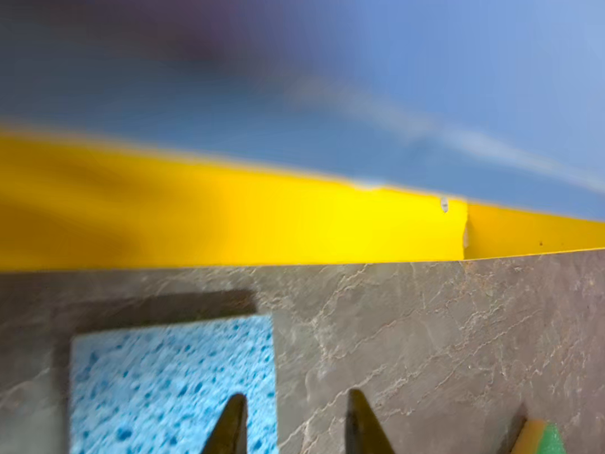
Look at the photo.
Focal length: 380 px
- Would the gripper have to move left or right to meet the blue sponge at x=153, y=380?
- Left
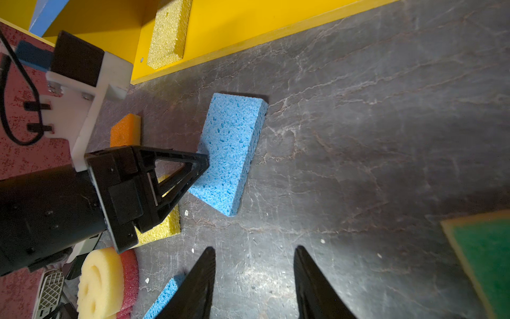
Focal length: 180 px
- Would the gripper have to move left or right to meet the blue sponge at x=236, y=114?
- Left
